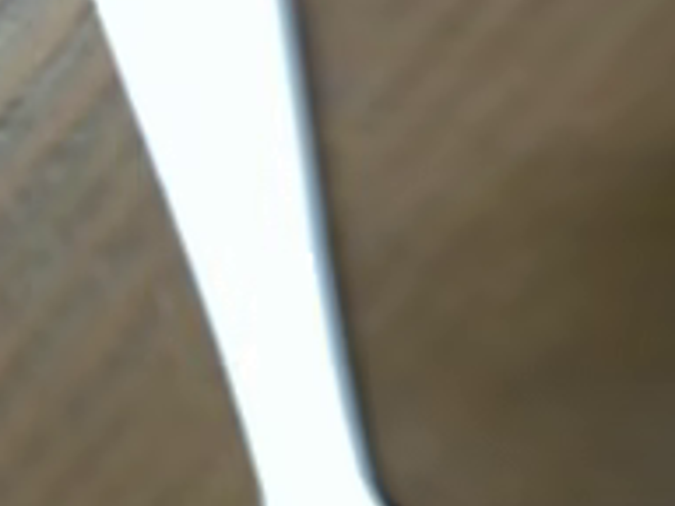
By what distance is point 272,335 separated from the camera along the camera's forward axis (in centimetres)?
13.5

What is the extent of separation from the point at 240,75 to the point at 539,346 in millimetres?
48

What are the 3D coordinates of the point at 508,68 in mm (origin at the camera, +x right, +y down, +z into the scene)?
(18, -20, 134)

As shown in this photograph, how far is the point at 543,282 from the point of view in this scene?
140 mm

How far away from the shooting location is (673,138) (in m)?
0.139

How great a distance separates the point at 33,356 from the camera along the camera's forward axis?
133 millimetres

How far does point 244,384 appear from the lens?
0.136 m

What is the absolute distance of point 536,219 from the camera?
13.8 centimetres

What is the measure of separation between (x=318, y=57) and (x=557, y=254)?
1.44 inches

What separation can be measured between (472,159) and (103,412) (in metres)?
0.053

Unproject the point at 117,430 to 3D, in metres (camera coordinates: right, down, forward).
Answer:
(-0.027, 0.022, 0.136)

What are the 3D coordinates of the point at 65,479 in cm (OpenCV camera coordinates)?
(-3.4, 2.8, 13.7)

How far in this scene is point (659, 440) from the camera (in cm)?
14.7

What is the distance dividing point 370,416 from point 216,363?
20mm

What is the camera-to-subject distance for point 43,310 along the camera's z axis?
0.132m

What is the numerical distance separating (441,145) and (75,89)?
0.138ft

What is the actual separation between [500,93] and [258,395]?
4.4cm

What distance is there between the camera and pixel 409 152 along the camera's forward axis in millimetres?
134
